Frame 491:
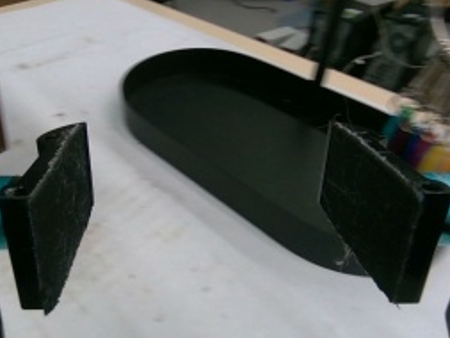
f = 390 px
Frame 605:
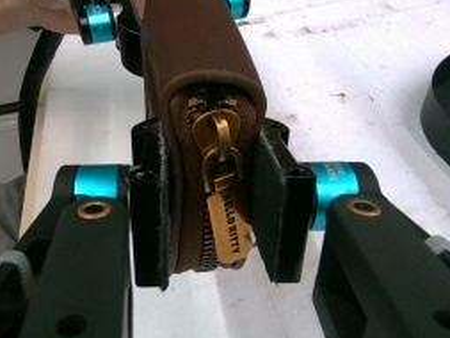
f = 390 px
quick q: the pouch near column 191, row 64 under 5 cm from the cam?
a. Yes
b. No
b
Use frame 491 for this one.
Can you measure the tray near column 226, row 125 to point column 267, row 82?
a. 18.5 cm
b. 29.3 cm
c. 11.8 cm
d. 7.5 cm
d
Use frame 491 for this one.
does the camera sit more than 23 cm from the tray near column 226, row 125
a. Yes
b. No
a
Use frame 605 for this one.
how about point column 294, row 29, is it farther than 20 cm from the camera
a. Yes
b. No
a
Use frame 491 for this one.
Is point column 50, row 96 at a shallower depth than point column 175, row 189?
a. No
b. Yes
a
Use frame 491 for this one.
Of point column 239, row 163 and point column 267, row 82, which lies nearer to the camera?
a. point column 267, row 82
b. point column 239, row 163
b
